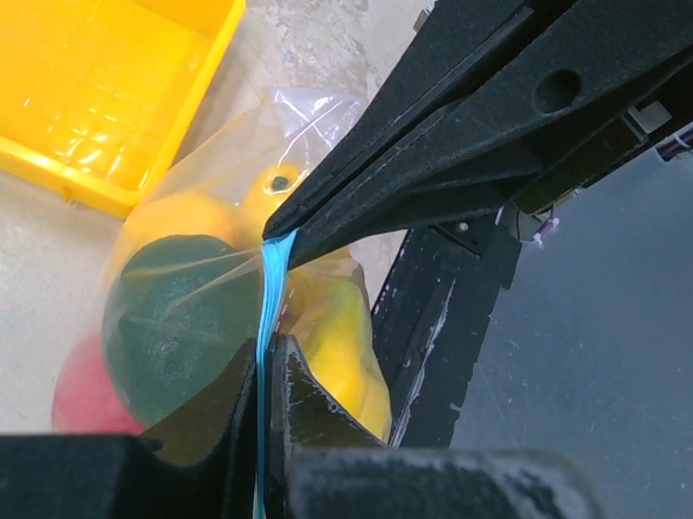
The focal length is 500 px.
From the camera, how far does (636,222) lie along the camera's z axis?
26.63 inches

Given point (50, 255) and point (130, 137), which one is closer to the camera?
point (50, 255)

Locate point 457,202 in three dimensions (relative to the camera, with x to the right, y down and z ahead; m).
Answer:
(0.034, -0.018, 0.161)

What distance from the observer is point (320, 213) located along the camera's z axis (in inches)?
5.16

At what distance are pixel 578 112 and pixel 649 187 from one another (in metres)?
0.69

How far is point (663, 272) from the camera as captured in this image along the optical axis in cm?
66.2

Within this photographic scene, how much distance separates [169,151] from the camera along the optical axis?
0.37m

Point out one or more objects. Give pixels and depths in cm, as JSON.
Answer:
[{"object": "zipper", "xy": [269, 291], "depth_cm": 13.1}]

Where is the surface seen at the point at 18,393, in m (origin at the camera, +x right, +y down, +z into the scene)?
(-0.226, 0.092, 0.323)

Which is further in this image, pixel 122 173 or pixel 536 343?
pixel 536 343

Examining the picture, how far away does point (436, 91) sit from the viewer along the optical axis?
0.389ft

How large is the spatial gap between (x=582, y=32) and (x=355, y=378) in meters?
0.12

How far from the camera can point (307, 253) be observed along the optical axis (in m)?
0.14

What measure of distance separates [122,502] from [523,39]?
0.385 feet

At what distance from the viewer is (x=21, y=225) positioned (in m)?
0.36

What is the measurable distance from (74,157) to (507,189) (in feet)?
1.19

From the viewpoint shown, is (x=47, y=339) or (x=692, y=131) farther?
(x=692, y=131)

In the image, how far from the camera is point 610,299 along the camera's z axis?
60.4cm
